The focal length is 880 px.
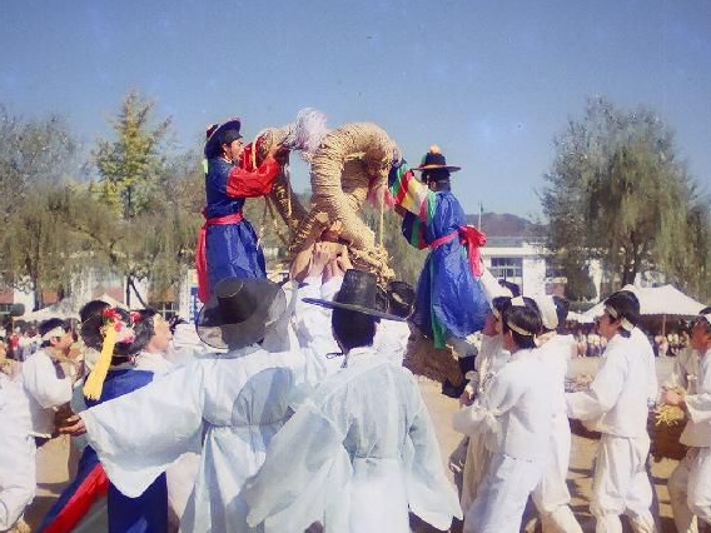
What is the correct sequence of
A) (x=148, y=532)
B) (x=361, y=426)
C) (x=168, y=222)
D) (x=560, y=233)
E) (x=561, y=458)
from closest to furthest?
1. (x=361, y=426)
2. (x=148, y=532)
3. (x=561, y=458)
4. (x=168, y=222)
5. (x=560, y=233)

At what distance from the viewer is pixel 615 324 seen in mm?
6419

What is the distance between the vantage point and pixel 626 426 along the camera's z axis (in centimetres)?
617

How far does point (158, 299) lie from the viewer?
28.6m

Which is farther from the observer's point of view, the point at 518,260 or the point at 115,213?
the point at 518,260

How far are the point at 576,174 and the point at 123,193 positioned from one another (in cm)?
1612

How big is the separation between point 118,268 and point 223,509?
24.5m

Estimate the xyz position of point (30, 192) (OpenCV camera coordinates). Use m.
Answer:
(-10.09, -2.31, 27.70)

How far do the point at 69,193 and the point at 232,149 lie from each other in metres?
22.1

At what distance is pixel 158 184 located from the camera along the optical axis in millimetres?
29354

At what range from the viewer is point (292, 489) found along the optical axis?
3670 mm

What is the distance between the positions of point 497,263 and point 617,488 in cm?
4775

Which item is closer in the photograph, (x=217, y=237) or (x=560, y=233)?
(x=217, y=237)

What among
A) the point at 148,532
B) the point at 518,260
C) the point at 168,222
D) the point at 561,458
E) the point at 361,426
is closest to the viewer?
the point at 361,426

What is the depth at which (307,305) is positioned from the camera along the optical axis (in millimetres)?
6375

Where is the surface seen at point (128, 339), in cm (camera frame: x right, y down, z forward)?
(-130, 42, 505)

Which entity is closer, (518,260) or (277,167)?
(277,167)

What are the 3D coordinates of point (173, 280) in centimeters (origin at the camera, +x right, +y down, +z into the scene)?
(-577, 46, 2807)

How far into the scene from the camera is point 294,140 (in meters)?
6.77

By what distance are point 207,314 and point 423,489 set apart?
1.37 metres

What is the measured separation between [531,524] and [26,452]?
157 inches

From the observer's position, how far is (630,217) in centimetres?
2833

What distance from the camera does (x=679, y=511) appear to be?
21.5 feet
